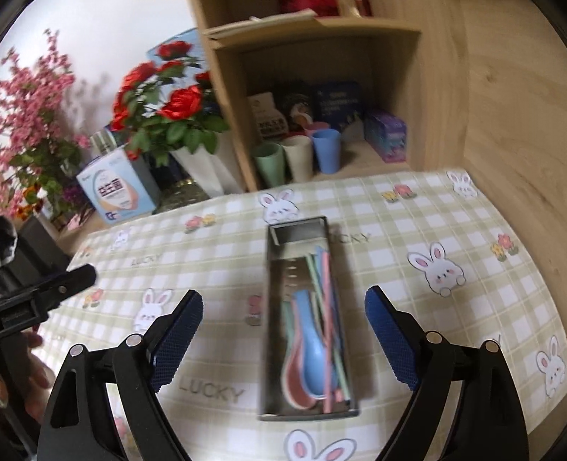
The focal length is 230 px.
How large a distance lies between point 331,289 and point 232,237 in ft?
0.741

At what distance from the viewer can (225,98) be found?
0.368m

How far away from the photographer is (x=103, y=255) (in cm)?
49.2

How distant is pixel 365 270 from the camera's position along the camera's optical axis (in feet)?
1.035

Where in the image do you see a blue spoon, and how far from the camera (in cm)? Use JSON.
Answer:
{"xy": [317, 361], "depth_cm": 21.1}

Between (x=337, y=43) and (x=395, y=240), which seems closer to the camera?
(x=395, y=240)

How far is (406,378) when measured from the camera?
62 mm

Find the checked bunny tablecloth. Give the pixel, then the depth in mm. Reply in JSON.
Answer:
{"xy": [212, 254], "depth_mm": 405}

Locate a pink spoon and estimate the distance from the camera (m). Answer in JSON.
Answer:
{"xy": [297, 389], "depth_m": 0.190}

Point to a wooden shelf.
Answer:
(315, 36)

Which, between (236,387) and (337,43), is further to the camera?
(337,43)

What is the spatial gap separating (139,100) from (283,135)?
0.417 m

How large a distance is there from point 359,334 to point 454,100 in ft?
1.683

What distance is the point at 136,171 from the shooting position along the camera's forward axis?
56.6cm

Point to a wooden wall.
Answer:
(507, 99)

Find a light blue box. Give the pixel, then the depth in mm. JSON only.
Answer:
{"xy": [118, 191], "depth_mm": 595}

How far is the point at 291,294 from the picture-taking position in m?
0.312

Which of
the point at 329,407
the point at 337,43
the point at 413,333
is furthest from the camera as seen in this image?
the point at 337,43

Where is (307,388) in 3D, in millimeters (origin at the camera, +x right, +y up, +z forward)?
(25, -159, 190)

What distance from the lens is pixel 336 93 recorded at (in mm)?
598

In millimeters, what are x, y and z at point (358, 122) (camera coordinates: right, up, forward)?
(247, 355, 660)

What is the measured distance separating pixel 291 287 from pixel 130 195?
2.007ft

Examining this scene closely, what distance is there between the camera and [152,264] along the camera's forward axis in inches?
16.52
